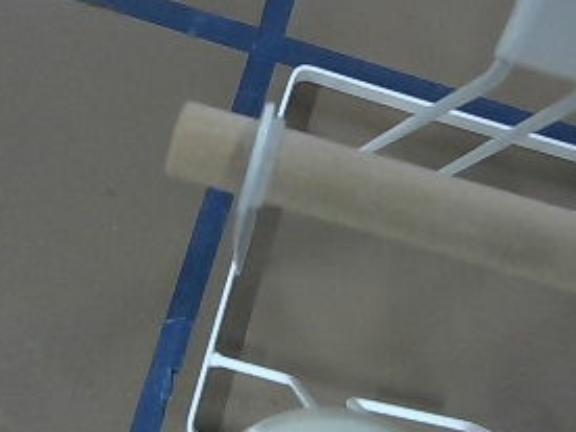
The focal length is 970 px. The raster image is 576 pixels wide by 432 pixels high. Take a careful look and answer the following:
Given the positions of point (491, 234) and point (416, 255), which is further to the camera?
point (416, 255)

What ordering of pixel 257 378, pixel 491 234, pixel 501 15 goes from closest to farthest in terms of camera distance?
pixel 491 234 → pixel 257 378 → pixel 501 15

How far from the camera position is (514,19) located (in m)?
0.19

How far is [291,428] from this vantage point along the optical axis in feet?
0.53

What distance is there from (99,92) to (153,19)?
33mm

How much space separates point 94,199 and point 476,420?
0.15 meters

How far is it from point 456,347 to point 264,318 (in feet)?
0.22

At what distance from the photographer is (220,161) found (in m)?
0.16

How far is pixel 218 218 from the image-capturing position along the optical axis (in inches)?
13.31

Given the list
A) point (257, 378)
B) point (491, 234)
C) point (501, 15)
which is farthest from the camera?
point (501, 15)

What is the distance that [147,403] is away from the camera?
0.33 m

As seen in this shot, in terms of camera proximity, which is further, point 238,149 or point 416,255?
point 416,255

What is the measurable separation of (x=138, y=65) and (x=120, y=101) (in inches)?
0.57

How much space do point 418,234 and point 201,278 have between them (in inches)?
7.07

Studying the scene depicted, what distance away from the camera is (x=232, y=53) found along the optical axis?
13.68 inches

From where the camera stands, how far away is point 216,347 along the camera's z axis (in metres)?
0.33

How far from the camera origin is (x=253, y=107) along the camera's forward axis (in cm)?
34.5

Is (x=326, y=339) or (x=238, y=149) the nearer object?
(x=238, y=149)

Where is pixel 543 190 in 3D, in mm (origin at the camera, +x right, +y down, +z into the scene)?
(90, -9, 346)

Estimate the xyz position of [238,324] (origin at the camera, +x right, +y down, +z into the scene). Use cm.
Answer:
(-1.7, 3.7, 33.2)

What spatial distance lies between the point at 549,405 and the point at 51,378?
0.559ft

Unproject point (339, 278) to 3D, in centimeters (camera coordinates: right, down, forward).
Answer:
(1.8, 2.2, 33.7)

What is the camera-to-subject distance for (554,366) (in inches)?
13.24
